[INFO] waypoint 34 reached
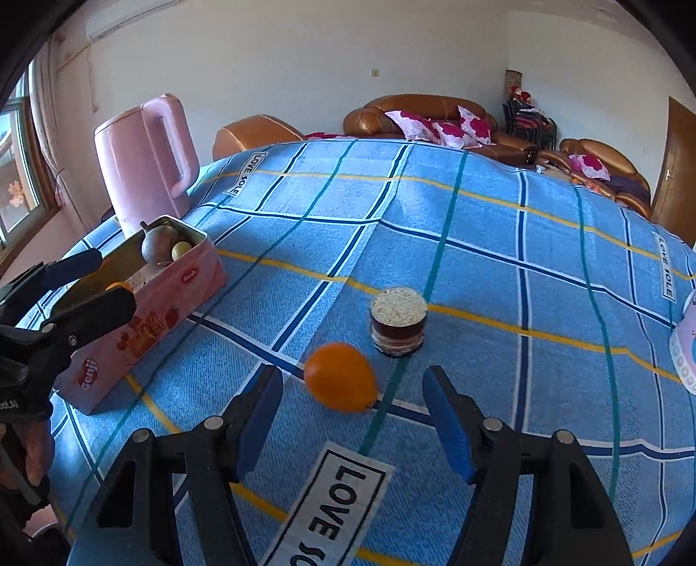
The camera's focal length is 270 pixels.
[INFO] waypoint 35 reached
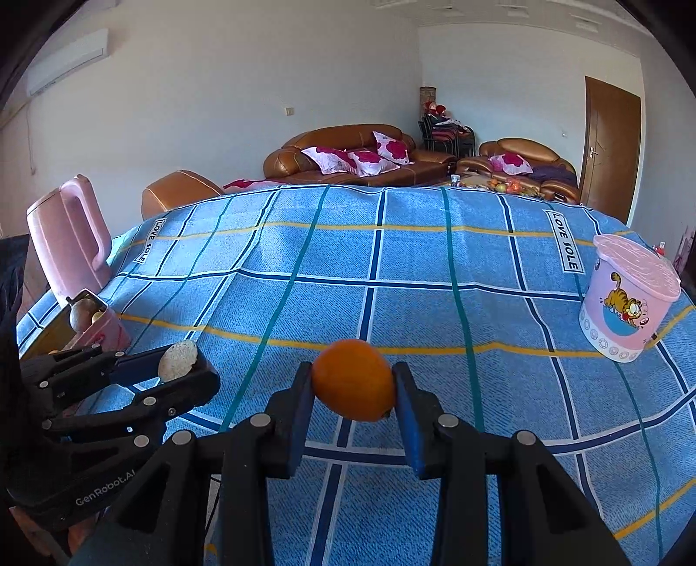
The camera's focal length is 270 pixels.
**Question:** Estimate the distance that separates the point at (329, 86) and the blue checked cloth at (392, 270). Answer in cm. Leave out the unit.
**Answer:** 312.4

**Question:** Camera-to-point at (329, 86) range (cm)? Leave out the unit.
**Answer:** 228.7

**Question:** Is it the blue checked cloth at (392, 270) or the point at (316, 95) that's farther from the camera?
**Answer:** point at (316, 95)

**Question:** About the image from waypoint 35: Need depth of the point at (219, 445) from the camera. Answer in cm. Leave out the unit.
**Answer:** 6.8

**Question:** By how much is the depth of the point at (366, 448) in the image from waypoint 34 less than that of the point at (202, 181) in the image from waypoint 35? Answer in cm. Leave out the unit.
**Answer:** 89.6

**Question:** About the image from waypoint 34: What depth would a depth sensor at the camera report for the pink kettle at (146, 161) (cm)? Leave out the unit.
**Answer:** 26.8

